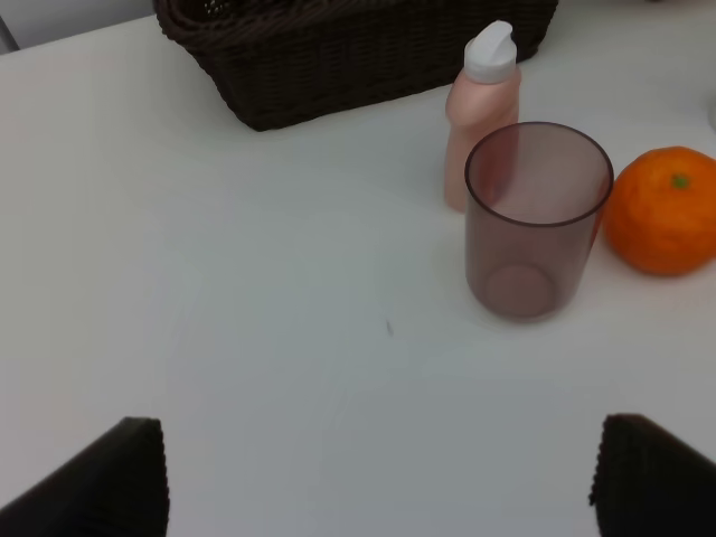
How far is the surface at x=375, y=239 located from the surface at x=243, y=389 (inches)?
Answer:
5.1
Let me know the depth of the surface at x=637, y=460. [inches]
Answer:
4.0
Kindly provide the distance between the surface at x=637, y=460 and the surface at x=21, y=386. [inches]
Answer:
14.8
how far between the surface at x=576, y=473 and the surface at x=112, y=401
[inches]
Answer:
10.0
Depth to the surface at x=207, y=187, please. [inches]
Answer:
18.7
How far into the scene is the surface at x=21, y=386, counting from the camera (inches)?
Answer:
15.5
Compute the depth of the surface at x=375, y=239 in camera coordinates. [inches]
Answer:
17.4
Compute the depth of the surface at x=243, y=389 in camera coordinates. [inches]
Answer:
15.2
